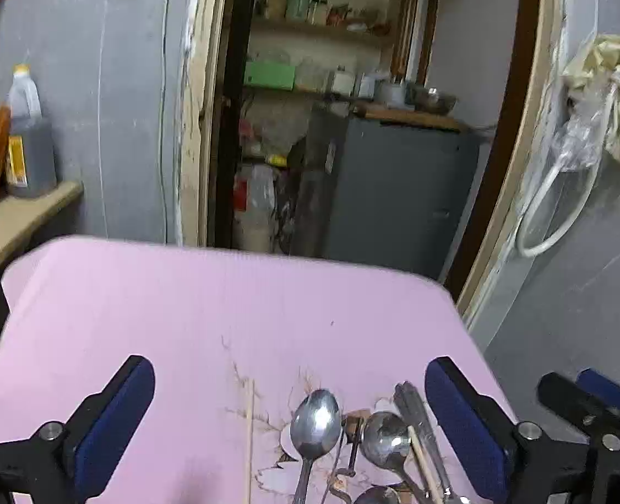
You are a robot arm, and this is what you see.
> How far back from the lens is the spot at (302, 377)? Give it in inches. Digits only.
10.8
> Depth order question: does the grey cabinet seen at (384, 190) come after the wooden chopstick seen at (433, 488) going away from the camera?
Yes.
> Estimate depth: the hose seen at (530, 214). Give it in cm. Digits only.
54.2
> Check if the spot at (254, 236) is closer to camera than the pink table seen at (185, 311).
No.
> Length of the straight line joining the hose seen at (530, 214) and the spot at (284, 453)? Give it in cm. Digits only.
58.9
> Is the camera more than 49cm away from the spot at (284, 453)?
No.
